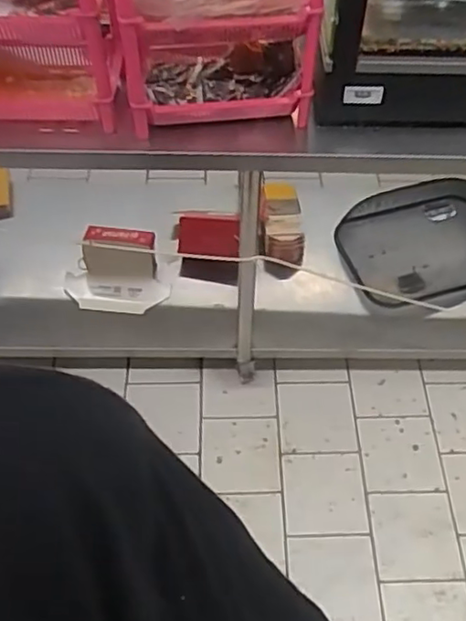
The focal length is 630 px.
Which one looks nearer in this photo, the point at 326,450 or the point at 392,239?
the point at 326,450

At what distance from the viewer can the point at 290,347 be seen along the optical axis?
5.169ft

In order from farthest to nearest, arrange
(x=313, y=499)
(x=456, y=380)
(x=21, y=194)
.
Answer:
(x=21, y=194) → (x=456, y=380) → (x=313, y=499)

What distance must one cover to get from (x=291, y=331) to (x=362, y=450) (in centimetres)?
34.9

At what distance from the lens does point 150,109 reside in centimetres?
98.8

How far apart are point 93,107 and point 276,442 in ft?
3.103

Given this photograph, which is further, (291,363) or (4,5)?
(291,363)

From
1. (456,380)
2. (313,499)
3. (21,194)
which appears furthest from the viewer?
(21,194)

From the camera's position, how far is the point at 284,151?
101.0 centimetres

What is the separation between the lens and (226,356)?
1.591 metres

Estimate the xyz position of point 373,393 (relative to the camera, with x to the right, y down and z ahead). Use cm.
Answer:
(37.9, 22.1, 167.4)

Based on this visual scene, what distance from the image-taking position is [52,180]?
6.967 feet

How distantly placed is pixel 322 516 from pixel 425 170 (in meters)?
0.865

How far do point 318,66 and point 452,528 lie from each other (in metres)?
1.085

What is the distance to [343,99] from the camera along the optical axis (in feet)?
3.237

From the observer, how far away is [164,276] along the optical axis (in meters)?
1.722

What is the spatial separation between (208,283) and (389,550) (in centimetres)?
80.0

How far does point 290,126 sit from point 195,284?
0.729 metres

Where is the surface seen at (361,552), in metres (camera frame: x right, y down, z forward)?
(0.296, 0.552, 1.436)

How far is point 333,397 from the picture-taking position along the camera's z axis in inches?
65.75

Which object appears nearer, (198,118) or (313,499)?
(198,118)

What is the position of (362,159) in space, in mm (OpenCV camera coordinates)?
(212, -247, 1011)

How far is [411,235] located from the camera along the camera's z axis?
1.737m
